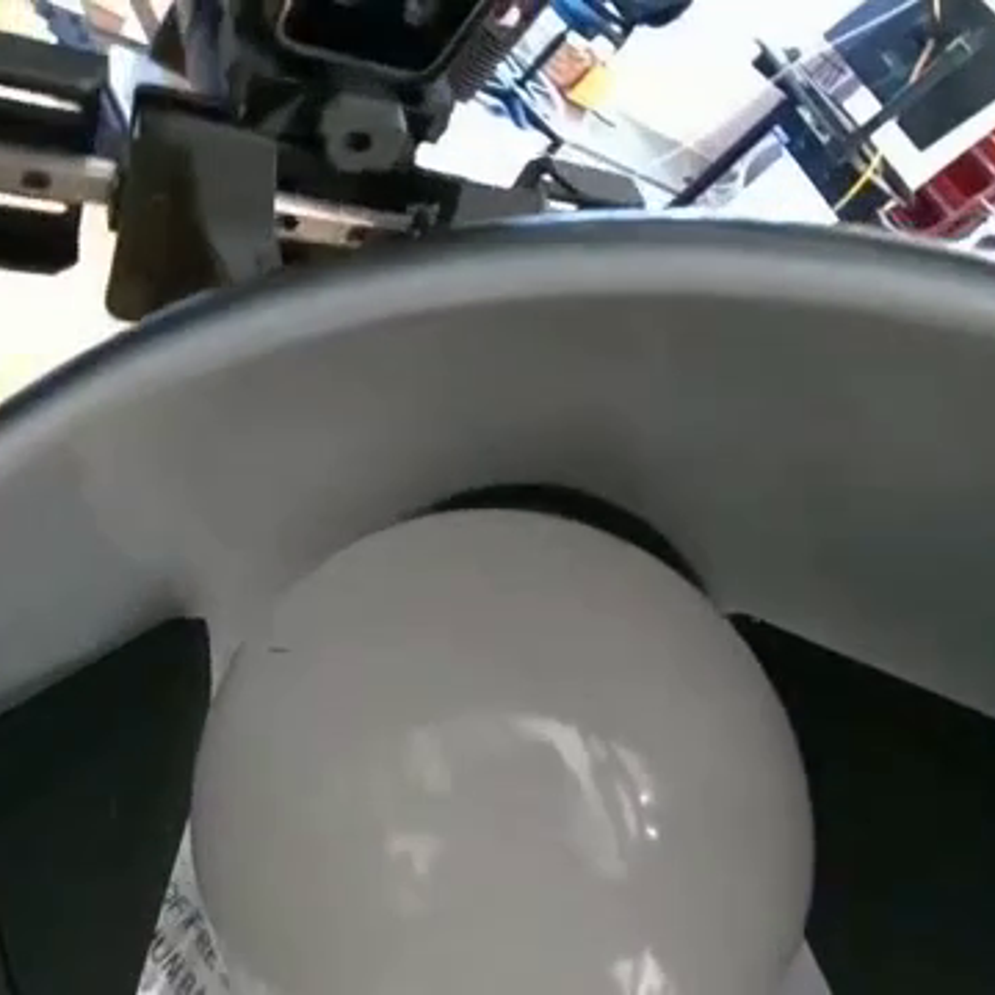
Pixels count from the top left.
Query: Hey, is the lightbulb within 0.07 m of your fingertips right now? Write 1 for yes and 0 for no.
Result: 1
